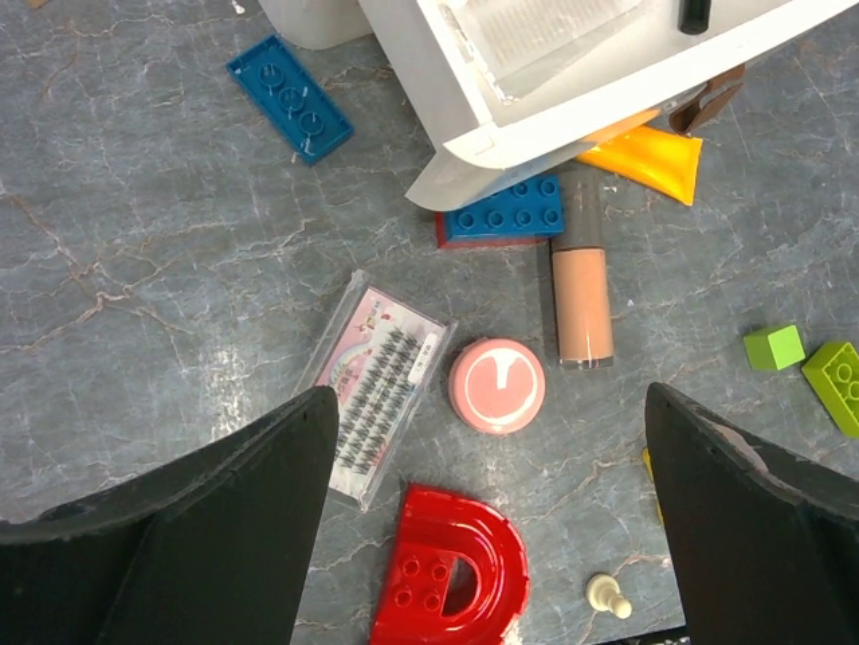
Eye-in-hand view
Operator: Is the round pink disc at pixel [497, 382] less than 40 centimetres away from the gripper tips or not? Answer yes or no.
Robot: Yes
